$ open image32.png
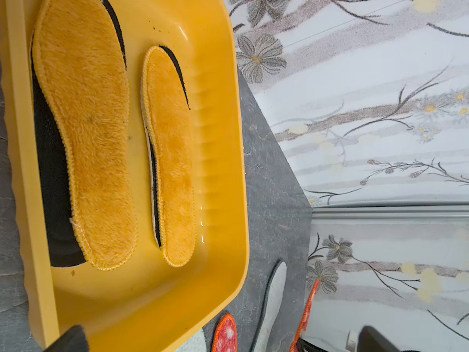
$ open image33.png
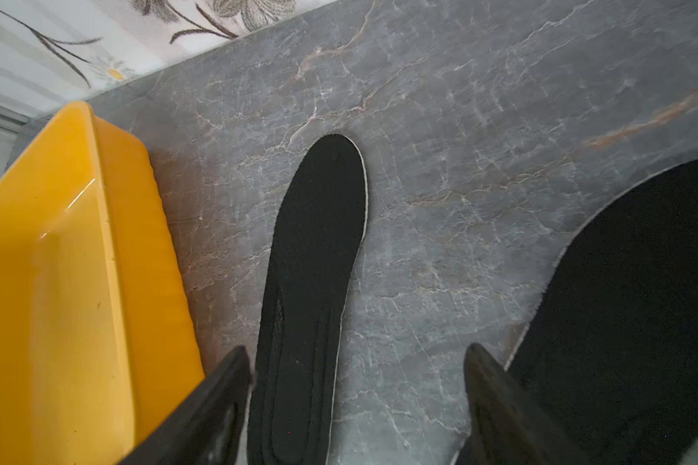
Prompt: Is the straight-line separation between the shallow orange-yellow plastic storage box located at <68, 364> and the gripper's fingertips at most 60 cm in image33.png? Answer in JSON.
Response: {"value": true}

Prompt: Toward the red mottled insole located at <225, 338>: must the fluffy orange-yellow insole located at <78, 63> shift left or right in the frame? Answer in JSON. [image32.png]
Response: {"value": "right"}

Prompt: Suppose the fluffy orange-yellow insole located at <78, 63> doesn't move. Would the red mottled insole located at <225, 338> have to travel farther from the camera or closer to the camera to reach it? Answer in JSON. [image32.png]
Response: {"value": "closer"}

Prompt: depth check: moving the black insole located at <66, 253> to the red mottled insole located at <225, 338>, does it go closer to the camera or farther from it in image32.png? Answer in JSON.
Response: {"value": "farther"}

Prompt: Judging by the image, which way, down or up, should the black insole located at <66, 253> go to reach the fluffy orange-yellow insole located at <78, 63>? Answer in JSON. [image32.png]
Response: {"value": "up"}

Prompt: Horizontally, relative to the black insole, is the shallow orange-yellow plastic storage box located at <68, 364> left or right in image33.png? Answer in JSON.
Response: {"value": "left"}

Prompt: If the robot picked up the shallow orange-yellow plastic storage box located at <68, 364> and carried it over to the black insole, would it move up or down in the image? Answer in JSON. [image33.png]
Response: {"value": "up"}

